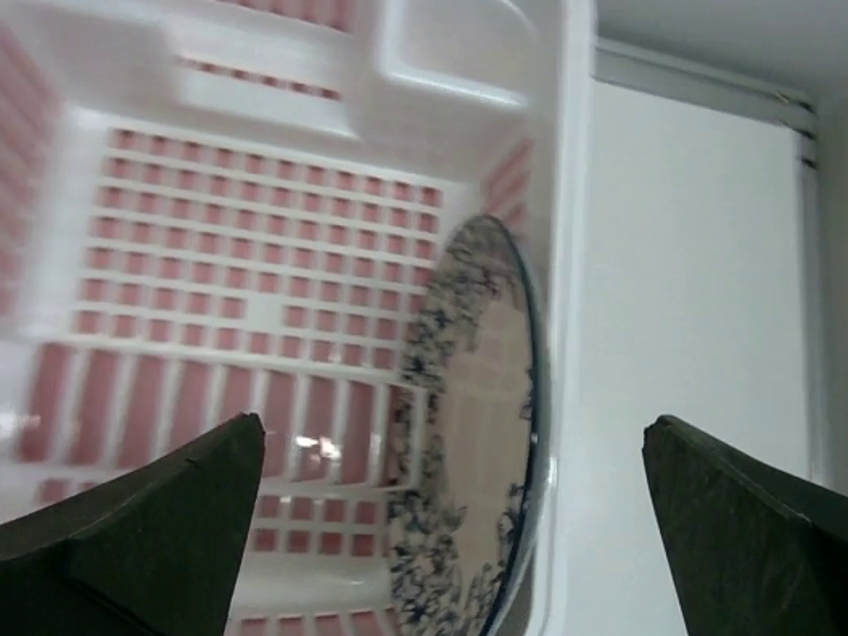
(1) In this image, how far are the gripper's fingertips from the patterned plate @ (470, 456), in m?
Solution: The gap is 0.174 m.
